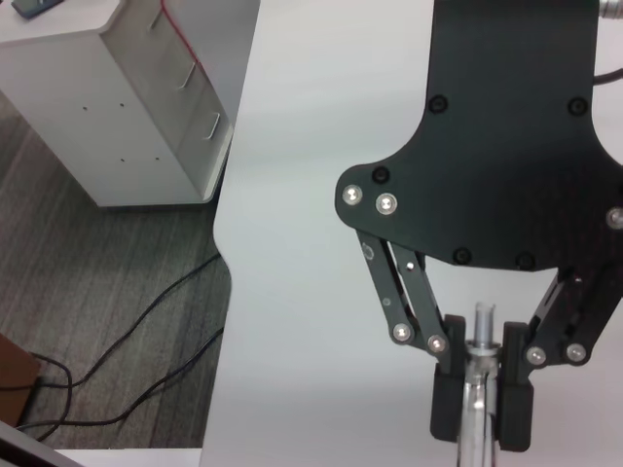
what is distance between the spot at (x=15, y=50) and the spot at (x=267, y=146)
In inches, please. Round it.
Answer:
32 inches.
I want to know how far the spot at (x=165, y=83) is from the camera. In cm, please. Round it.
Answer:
122 centimeters.
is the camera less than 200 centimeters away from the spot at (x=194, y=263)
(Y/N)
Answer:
Y.
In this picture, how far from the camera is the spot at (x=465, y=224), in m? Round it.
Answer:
0.16 meters.
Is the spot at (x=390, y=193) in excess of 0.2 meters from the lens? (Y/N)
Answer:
N.
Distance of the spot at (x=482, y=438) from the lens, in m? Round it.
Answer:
0.17 meters.
